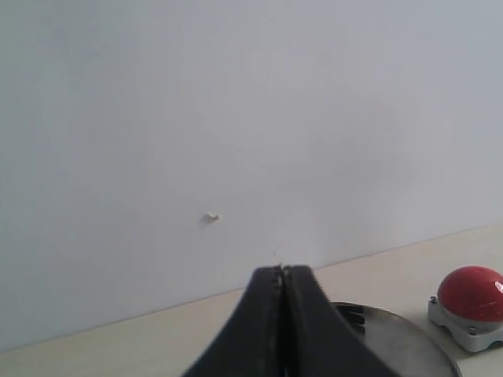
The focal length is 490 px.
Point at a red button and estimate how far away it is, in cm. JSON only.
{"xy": [477, 293], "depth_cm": 56.1}
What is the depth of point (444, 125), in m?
0.760
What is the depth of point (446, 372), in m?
0.522
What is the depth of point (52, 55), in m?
0.555
